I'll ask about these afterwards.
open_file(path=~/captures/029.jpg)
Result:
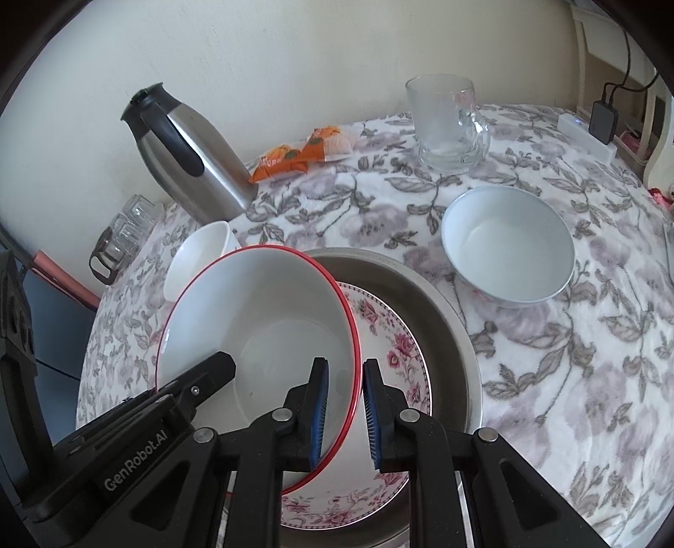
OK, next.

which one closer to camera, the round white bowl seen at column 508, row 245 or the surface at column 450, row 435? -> The surface at column 450, row 435.
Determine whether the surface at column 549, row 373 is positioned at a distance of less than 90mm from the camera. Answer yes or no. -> No.
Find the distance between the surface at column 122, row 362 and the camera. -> 348mm.
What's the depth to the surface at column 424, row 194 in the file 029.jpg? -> 274mm.
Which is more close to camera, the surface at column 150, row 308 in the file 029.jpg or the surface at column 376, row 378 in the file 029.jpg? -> The surface at column 376, row 378 in the file 029.jpg.
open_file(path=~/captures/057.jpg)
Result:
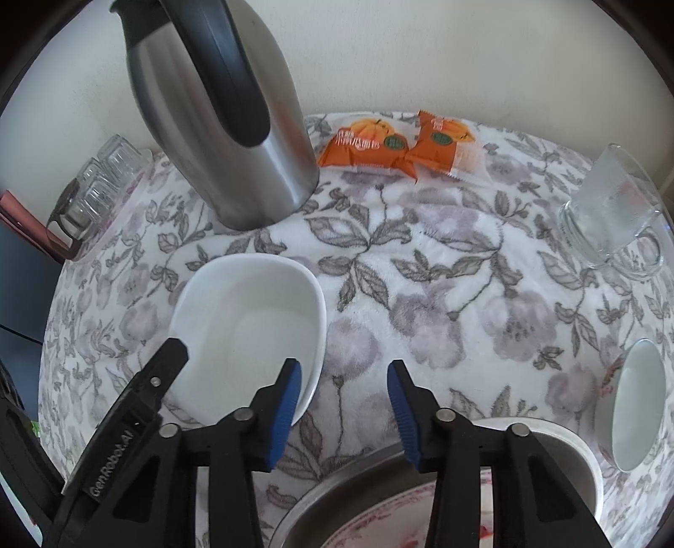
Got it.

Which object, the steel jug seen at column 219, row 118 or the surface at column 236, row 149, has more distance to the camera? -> The surface at column 236, row 149.
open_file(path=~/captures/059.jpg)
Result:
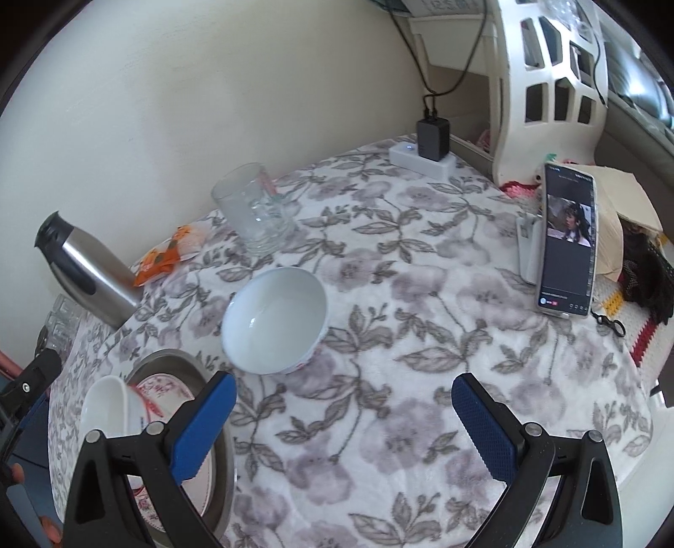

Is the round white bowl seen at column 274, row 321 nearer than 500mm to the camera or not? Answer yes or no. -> Yes.
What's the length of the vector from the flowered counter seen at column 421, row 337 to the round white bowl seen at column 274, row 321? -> 154mm.
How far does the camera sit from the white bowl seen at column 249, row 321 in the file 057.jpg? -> 208mm.
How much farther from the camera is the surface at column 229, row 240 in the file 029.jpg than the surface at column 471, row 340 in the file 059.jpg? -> 37mm.
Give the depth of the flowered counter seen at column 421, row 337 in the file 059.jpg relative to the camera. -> 244mm.
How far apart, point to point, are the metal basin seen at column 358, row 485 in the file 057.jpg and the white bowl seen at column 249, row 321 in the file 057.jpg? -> 153mm.
